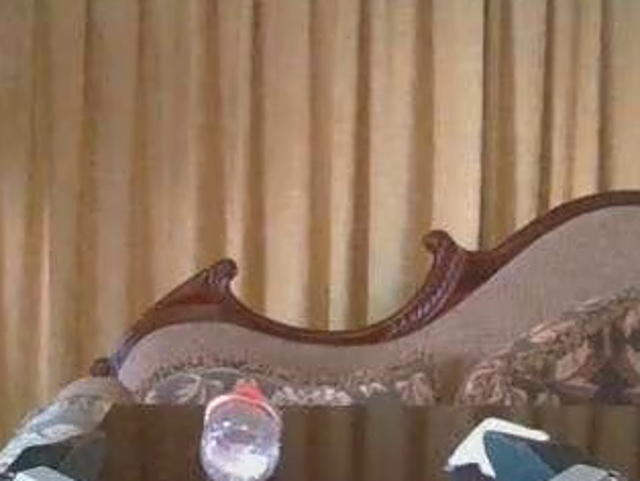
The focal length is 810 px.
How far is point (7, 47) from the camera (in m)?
2.581
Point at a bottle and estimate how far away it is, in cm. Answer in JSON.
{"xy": [241, 424], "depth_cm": 64.9}
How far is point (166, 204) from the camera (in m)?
2.617
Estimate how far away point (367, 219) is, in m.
2.640
